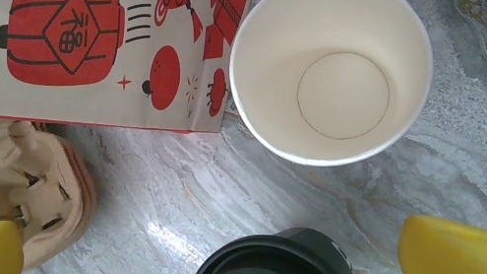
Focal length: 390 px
### Which way, right or left, should a helper shove the open cup, as seen by the camera, so the gap between it and the gripper shrinks?
left

### Nudging the open cup so it sits further from the image's vertical centre line means moving it which way, right or left?
right

